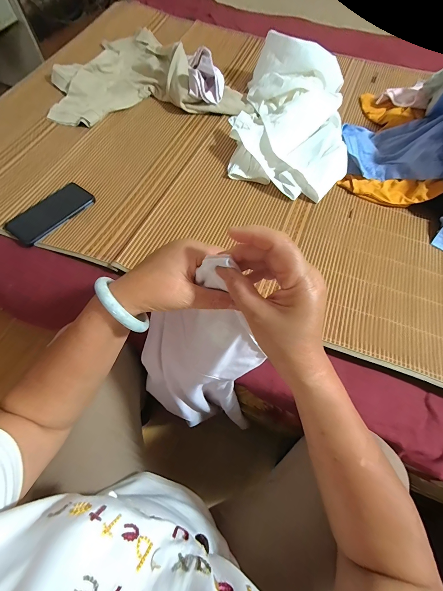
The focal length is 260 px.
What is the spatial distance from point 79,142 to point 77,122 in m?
0.069

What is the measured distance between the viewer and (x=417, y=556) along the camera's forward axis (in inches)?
8.84

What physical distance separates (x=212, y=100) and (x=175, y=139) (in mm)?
144

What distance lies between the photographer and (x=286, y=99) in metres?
0.637

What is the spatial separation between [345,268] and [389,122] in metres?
0.476

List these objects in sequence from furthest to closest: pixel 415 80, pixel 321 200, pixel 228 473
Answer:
pixel 415 80 → pixel 228 473 → pixel 321 200

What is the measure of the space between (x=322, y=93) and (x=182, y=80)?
13.42 inches

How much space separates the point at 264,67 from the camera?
66.5 centimetres

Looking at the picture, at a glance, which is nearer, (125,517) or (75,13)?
(125,517)

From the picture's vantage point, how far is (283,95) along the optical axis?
629mm

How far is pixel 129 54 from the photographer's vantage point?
0.749m

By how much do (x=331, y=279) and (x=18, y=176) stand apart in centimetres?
69.2

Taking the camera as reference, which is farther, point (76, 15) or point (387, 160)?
point (76, 15)

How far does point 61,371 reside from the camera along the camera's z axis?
28.4 cm

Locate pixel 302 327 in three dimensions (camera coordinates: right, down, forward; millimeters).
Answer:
(65, 26, 212)

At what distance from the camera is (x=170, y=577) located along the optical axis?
229mm

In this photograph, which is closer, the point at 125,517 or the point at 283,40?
the point at 125,517

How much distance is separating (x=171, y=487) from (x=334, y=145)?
27.97 inches

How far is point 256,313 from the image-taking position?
225 millimetres

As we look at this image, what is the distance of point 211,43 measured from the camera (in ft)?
2.687

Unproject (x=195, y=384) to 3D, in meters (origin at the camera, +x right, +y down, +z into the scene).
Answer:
(-0.040, 0.136, 0.399)

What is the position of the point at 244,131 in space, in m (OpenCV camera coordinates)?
(0.051, -0.366, 0.584)

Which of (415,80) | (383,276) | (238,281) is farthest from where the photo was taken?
(415,80)
